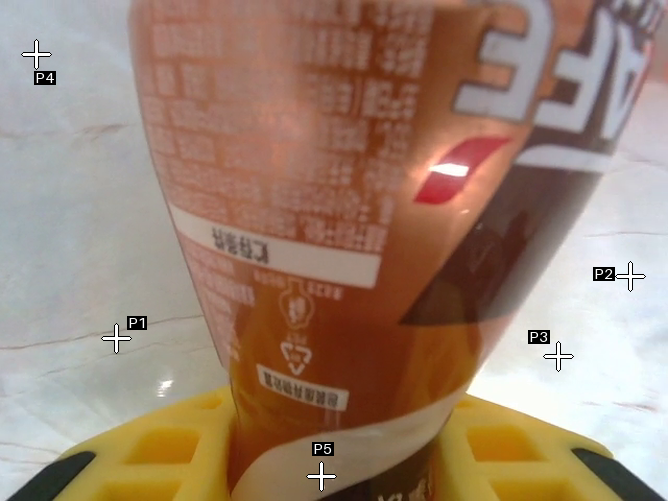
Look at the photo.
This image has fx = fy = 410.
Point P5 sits 6 cm from the camera.
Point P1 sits 10 cm from the camera.
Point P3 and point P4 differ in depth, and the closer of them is point P4.
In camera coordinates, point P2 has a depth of 11 cm.
